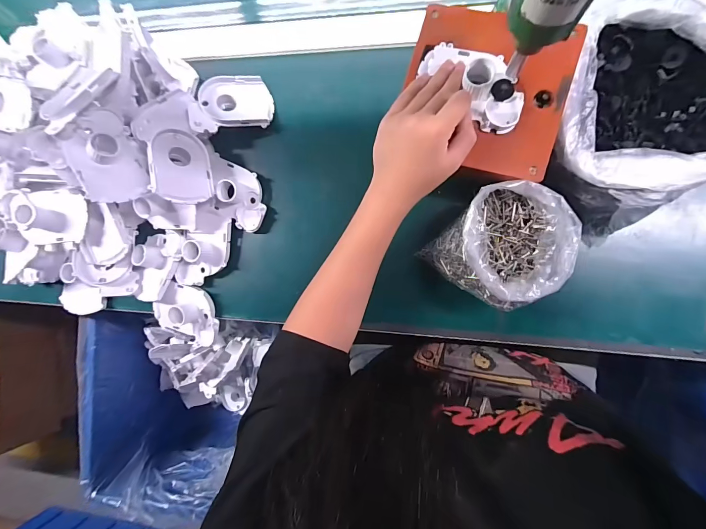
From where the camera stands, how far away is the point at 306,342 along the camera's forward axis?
1.152 feet

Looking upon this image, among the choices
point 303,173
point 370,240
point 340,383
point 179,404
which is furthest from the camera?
point 179,404

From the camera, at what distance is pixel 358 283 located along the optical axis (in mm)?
348

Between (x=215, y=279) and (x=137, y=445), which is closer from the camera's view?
(x=215, y=279)

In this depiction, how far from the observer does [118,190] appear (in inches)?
14.83

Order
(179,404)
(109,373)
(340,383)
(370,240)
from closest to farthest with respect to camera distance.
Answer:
(340,383) < (370,240) < (109,373) < (179,404)

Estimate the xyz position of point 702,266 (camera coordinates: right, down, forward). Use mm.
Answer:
(361, 2, 343)

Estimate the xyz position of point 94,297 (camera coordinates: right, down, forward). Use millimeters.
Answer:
(-351, 44, 452)

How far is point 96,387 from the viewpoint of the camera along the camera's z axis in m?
0.65

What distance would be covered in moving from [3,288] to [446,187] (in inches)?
26.10

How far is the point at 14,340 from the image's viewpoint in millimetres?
927

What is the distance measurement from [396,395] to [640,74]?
1.327ft

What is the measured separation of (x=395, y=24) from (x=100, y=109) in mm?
425

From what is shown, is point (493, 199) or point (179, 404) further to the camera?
point (179, 404)

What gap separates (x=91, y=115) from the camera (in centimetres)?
36.5

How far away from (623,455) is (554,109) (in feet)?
0.95

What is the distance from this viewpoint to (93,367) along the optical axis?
64.5 cm

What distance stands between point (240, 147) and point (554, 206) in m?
0.37

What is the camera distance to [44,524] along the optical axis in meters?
1.05

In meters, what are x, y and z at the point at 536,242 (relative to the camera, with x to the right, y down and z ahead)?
(0.180, -0.022, 0.327)

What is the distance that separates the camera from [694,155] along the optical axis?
1.047 ft

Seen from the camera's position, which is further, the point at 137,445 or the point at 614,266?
the point at 137,445

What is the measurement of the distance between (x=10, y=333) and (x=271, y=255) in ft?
3.21
